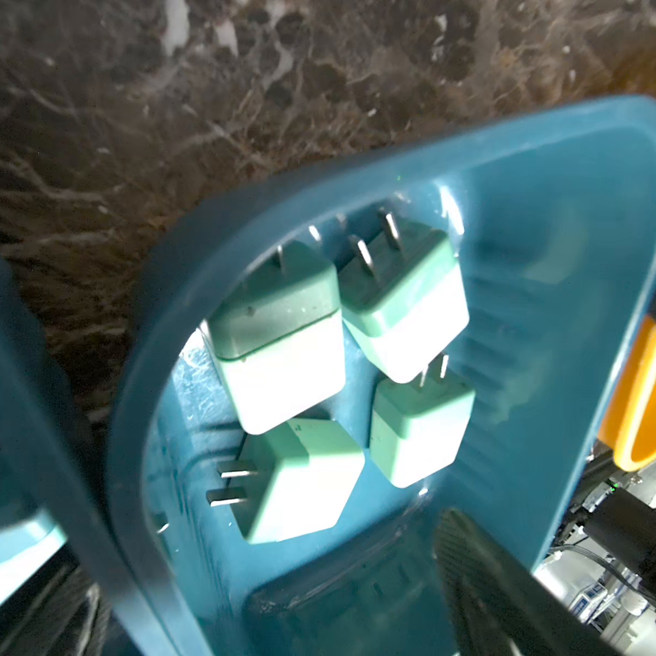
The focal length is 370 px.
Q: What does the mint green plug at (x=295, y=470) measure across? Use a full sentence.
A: The mint green plug at (x=295, y=470) is roughly 2.2 in across.
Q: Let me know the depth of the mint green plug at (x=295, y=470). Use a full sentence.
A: The range from the camera to the mint green plug at (x=295, y=470) is 5.2 in.
